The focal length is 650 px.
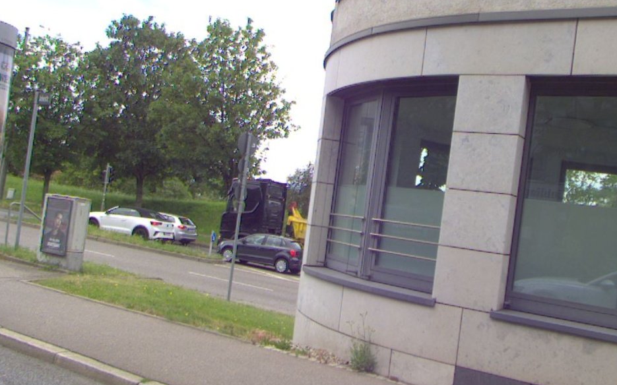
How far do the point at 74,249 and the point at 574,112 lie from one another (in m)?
7.88

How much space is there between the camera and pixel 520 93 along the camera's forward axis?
552 centimetres

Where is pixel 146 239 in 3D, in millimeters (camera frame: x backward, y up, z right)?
(-27145, -1874, -6592)

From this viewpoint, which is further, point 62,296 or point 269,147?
point 269,147

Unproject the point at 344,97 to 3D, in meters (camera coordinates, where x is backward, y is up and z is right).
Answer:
(-7.75, 1.09, 0.44)

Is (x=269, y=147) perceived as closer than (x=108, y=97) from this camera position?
Yes

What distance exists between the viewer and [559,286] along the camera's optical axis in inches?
213

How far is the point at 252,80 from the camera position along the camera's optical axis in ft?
108

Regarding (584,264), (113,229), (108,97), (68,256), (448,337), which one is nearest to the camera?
(584,264)

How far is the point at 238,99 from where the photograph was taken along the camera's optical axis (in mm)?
35378

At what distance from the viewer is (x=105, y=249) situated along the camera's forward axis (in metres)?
24.8

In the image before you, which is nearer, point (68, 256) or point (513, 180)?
point (513, 180)

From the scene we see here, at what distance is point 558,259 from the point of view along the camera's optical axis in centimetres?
547

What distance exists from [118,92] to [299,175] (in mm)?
12080

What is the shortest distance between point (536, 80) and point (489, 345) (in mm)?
2261

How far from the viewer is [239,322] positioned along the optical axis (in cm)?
983

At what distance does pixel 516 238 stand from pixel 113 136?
41715mm

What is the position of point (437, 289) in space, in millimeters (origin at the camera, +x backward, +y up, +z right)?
(-5766, -835, 1170)

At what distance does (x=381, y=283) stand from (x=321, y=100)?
2.56m

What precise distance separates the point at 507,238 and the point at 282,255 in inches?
841

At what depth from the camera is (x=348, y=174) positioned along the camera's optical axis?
784 cm

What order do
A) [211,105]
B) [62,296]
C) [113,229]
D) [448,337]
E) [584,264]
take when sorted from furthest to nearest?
[211,105] → [113,229] → [62,296] → [448,337] → [584,264]

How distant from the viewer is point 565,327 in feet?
16.7
